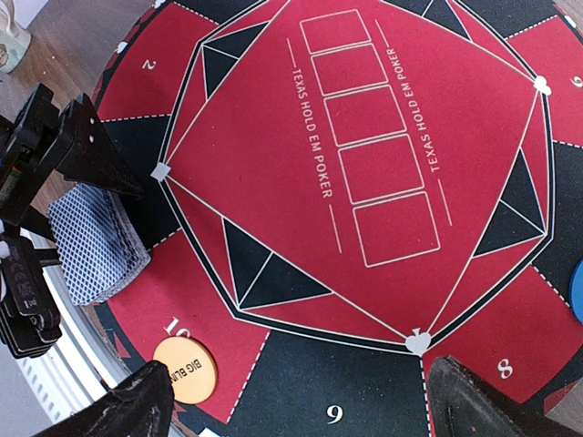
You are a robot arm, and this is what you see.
(1) Figure out the depth difference between point (338, 65) and the closer point (38, 153)
Solution: About 7.8 cm.
(2) Which one is more distant from the lens: point (148, 295) or point (442, 361)?
Solution: Point (148, 295).
(3) I'm wondering how far point (322, 96) is from point (398, 291).
Solution: About 13.0 cm.
(4) What's the camera's distance to point (322, 96)?
Solution: About 19.2 cm.
(5) How far does point (378, 128) lie from the point of view of this shot?
Solution: About 18.2 cm.
(6) Work out how far point (398, 291) is from the camera's viewpoint.
Solution: About 16.7 cm.
